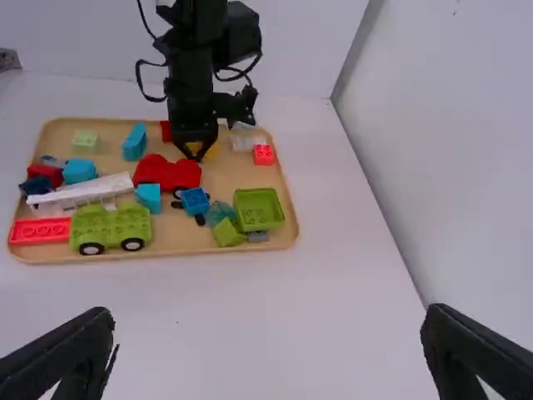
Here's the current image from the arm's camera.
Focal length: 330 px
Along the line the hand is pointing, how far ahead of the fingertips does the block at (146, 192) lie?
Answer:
0.341 m in the pointing direction.
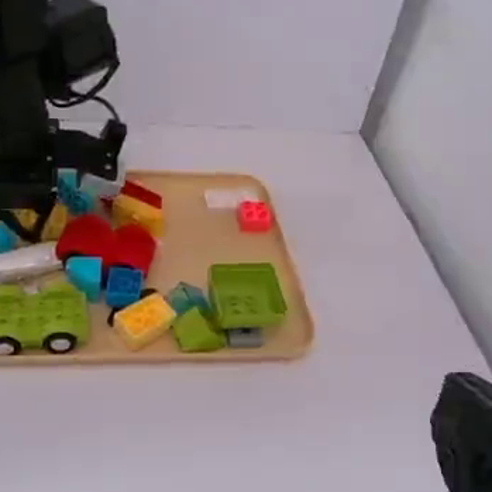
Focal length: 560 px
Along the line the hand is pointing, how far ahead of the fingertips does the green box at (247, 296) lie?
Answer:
0.367 m in the pointing direction.
